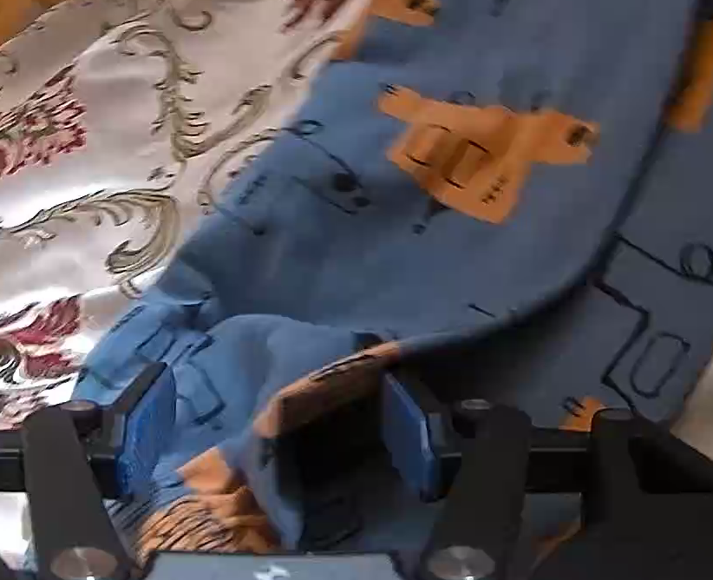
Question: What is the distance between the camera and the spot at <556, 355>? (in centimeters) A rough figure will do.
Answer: 16 cm

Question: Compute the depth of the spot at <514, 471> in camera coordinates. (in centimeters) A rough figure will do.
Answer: 9 cm

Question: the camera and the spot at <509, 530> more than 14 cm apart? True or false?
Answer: False

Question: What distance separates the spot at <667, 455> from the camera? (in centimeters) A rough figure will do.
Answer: 9 cm

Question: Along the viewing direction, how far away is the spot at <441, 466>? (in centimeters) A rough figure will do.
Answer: 10 cm

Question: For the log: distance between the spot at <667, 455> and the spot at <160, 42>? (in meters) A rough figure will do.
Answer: 0.45 m

